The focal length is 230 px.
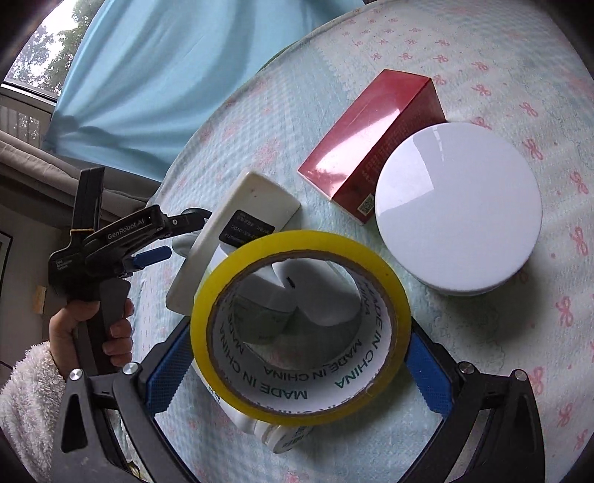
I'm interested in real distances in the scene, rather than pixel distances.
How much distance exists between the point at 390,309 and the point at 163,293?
361 millimetres

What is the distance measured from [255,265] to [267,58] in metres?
0.722

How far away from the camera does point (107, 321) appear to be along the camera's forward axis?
146mm

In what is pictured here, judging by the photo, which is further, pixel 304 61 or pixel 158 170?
pixel 158 170

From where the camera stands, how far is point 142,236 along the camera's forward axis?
14.3cm

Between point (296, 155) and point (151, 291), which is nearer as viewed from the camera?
point (296, 155)

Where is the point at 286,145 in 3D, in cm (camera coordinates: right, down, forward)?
(-1.1, -10.5, 20.8)

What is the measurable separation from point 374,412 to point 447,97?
0.210m

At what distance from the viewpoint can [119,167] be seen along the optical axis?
0.750 meters

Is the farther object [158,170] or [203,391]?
[158,170]

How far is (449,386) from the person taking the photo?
0.054 meters

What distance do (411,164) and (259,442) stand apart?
0.209 metres

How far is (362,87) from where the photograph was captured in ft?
0.536

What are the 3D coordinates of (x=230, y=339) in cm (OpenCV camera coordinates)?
(-3.4, 4.5, 10.8)

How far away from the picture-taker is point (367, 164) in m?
0.107

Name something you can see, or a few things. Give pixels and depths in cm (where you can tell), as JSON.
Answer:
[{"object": "round white lid", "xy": [459, 208], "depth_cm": 5.9}, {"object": "white remote", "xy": [316, 290], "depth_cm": 11.3}, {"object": "blue curtain", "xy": [149, 74]}, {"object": "red box", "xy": [371, 149], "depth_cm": 10.3}, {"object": "black label", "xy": [238, 230], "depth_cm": 16.4}, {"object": "yellow tape roll", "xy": [297, 242], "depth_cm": 7.9}]

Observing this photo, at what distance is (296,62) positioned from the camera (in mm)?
262

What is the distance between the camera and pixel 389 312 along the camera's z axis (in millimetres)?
85
